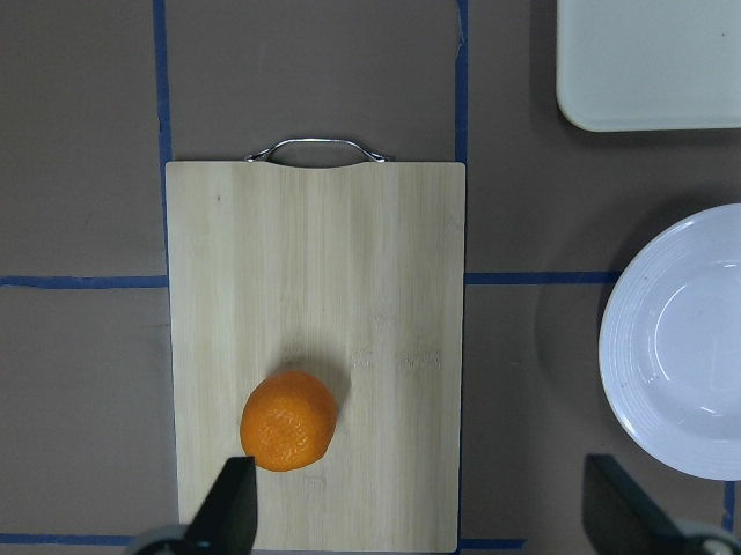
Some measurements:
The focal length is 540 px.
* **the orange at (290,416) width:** 7 cm
